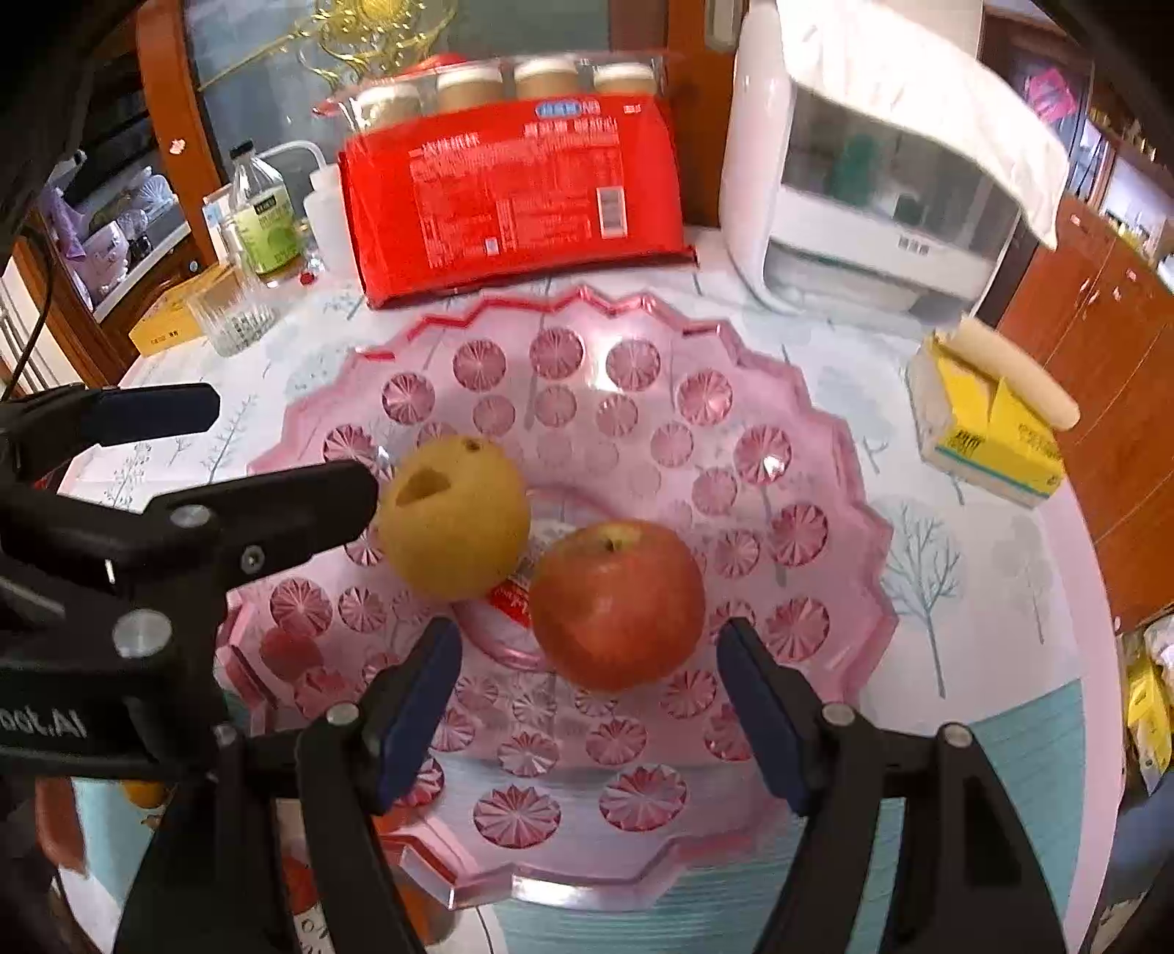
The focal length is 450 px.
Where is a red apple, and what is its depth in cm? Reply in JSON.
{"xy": [616, 606], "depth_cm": 14.8}
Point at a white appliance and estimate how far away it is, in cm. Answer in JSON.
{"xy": [866, 191], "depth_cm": 22.3}
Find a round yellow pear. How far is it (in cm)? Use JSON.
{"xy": [454, 518], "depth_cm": 16.7}
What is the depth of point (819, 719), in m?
0.066
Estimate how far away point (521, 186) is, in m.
0.282
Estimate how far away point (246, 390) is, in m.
0.302
